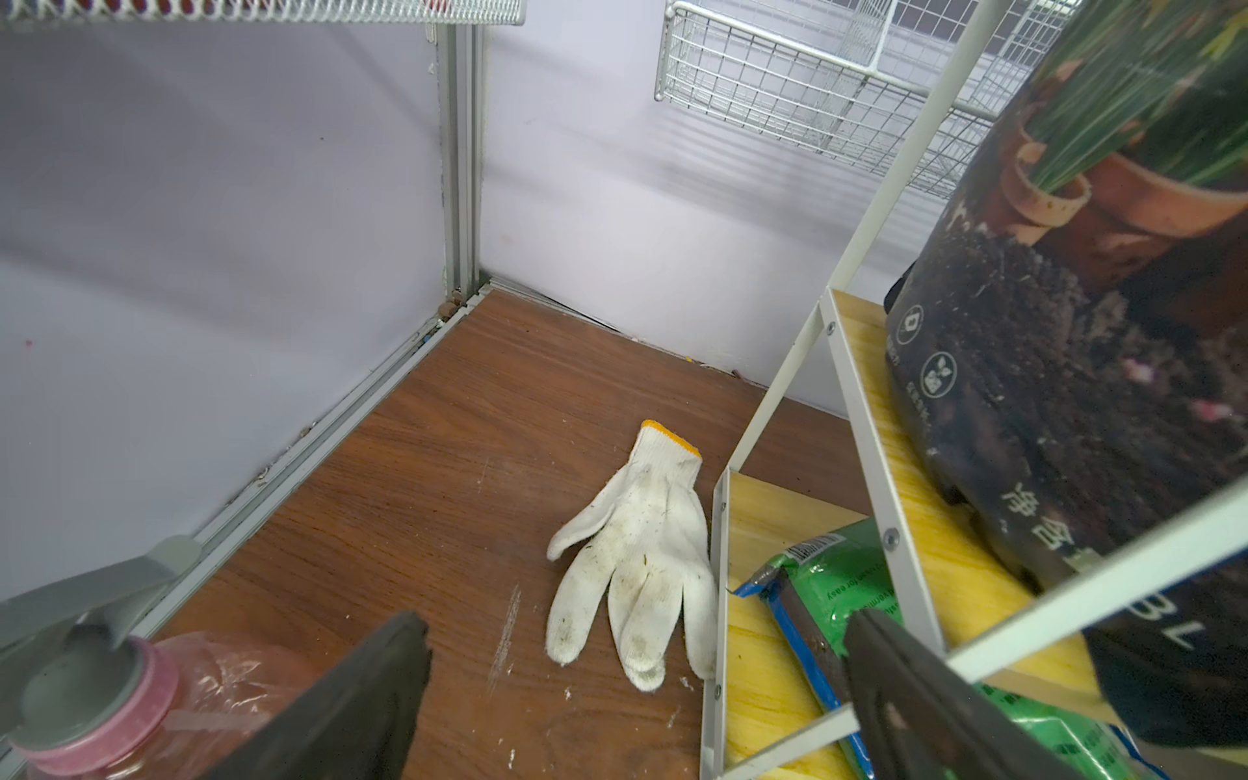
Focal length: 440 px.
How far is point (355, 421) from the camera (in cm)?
37.5
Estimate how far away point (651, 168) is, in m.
0.46
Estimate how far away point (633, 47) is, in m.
0.41
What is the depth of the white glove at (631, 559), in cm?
31.6
